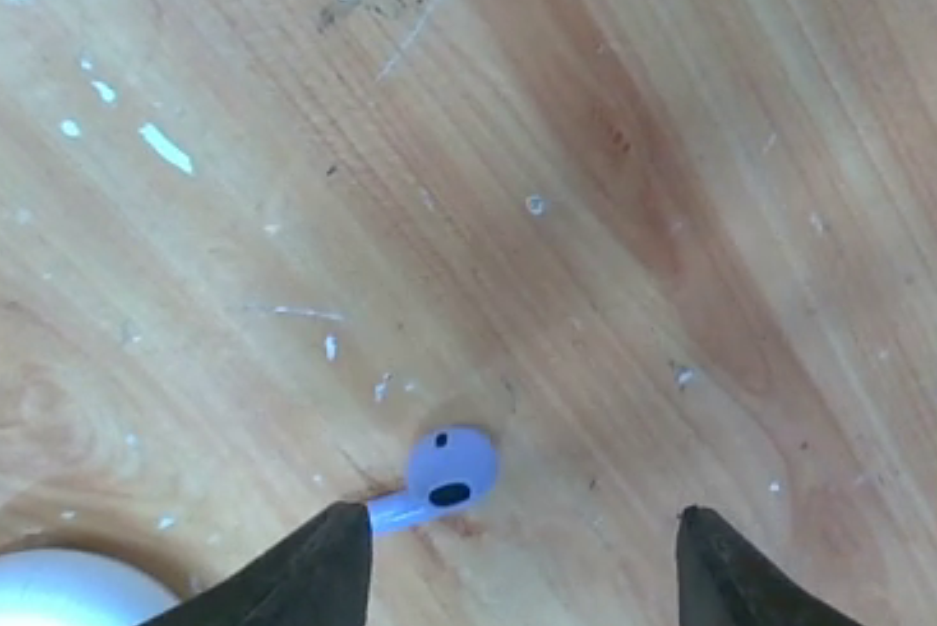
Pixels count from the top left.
Prompt: How far off are the gripper fingertips from the pale purple earbud located at (455, 458)?
A: 1.1 centimeters B: 2.3 centimeters C: 0.5 centimeters
Response: B

